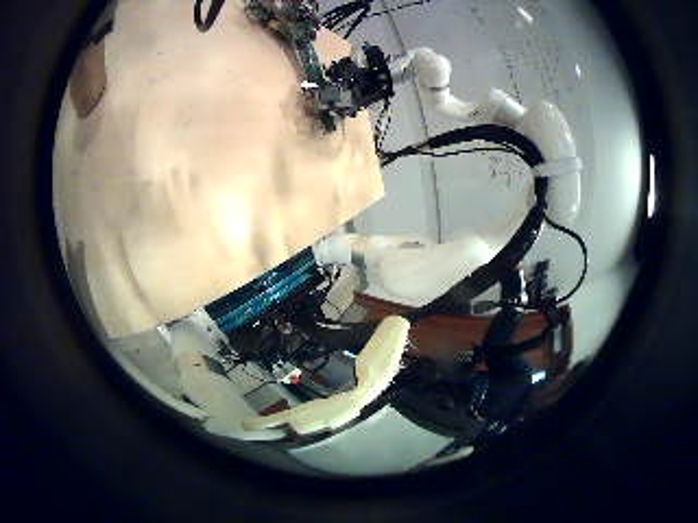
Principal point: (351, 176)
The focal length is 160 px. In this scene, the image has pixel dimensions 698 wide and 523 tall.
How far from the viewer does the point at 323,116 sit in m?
0.477

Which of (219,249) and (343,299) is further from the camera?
(343,299)

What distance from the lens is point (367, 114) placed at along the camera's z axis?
28.74 inches

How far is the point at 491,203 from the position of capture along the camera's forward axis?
32.37 inches

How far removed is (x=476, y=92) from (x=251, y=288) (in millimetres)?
1329

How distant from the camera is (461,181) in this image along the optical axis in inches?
36.56

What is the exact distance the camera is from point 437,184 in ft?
3.369

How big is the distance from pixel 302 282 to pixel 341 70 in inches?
22.91

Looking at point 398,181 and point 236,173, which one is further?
point 398,181

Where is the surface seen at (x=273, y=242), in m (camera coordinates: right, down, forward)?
(-0.170, 0.144, 0.324)

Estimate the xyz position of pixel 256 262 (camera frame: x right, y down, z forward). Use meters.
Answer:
(-0.195, 0.176, 0.284)

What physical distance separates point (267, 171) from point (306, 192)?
0.118 meters

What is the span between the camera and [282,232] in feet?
1.131

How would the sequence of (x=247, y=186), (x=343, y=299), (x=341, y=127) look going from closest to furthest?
1. (x=247, y=186)
2. (x=341, y=127)
3. (x=343, y=299)

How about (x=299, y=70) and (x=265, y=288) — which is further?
(x=299, y=70)

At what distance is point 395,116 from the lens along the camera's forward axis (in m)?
1.104

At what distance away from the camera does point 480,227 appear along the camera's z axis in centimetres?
88.2

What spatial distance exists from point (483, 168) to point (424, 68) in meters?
0.835

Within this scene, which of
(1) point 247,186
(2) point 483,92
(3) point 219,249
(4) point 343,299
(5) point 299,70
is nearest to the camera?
(3) point 219,249

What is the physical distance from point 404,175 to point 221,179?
109.5 centimetres

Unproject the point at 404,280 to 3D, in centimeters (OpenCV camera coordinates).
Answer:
(10.1, 19.8, 27.6)

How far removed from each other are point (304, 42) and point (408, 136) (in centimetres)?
89.8

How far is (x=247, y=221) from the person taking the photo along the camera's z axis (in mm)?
286
